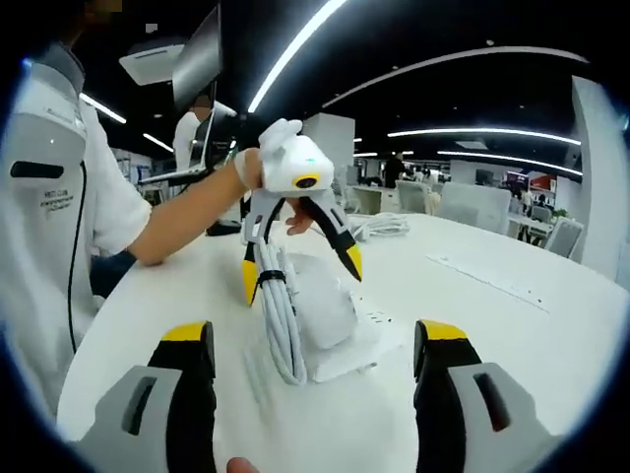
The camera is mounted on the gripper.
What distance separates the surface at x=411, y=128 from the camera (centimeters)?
Approx. 413.1 centimeters
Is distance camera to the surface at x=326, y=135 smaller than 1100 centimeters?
Yes
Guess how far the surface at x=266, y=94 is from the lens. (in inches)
Approx. 138.7 inches
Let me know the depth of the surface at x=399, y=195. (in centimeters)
Approx. 201.3 centimeters
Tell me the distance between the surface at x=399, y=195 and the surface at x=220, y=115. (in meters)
Approx. 1.854 meters
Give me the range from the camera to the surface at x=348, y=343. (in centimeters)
Approx. 14.2 centimeters
